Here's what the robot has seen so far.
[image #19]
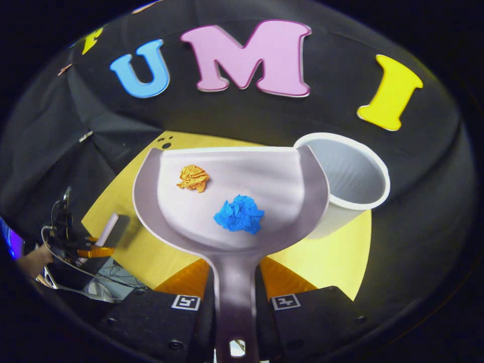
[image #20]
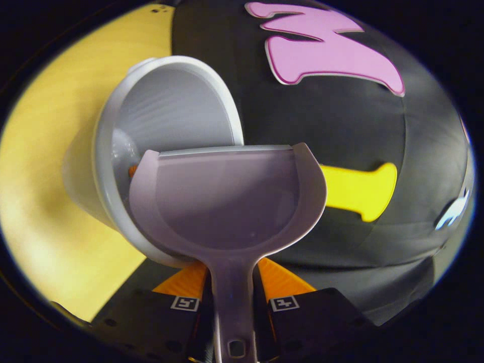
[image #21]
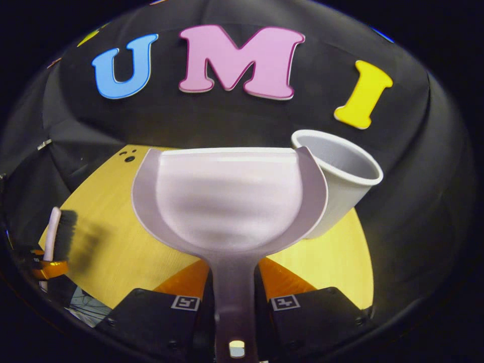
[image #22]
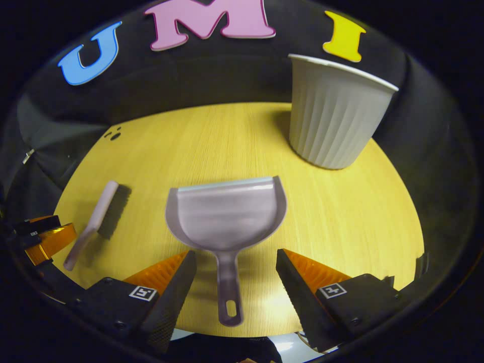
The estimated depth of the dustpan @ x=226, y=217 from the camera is 22.3 cm.
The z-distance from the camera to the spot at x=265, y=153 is 30.3 cm.
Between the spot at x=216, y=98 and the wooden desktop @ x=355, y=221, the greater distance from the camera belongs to the spot at x=216, y=98.
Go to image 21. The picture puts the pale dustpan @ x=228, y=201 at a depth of 17.1 cm.
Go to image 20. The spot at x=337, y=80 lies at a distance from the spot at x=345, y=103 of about 8.4 cm.
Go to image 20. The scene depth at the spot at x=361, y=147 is 41.3 cm.
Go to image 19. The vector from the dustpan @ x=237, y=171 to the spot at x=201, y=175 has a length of 4.2 cm.
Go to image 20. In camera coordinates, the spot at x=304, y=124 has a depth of 45.8 cm.
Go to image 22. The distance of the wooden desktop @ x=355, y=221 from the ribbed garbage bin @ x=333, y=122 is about 17.7 cm.
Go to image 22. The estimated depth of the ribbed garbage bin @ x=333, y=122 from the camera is 18.8 cm.
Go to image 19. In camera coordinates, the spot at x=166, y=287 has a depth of 7.4 cm.
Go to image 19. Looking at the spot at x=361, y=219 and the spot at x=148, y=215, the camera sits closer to the spot at x=148, y=215.
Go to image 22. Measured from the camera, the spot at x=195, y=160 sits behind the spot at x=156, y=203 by 5.5 cm.
